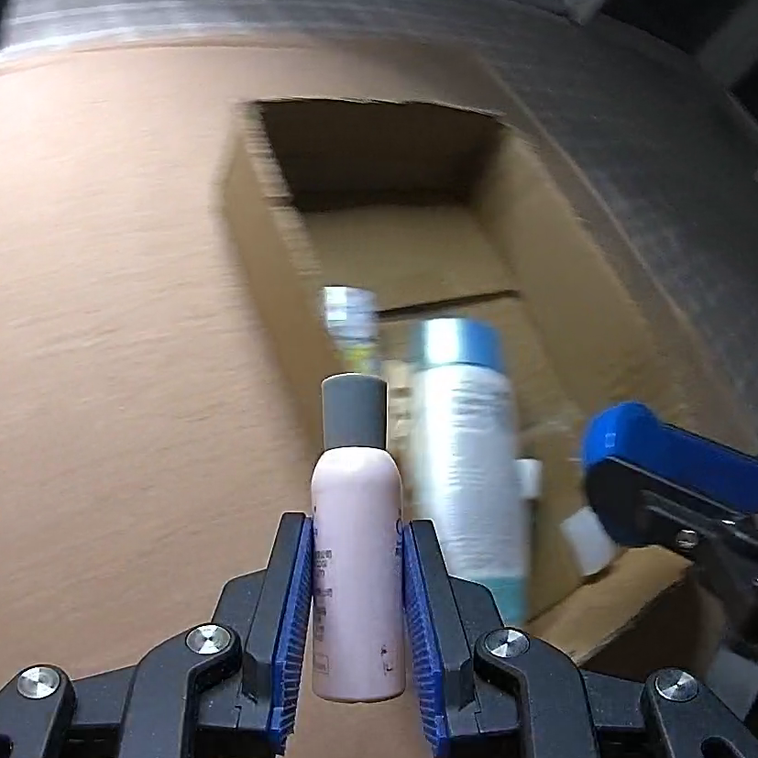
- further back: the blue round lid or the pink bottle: The blue round lid.
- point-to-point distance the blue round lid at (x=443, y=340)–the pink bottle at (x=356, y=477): 14cm.
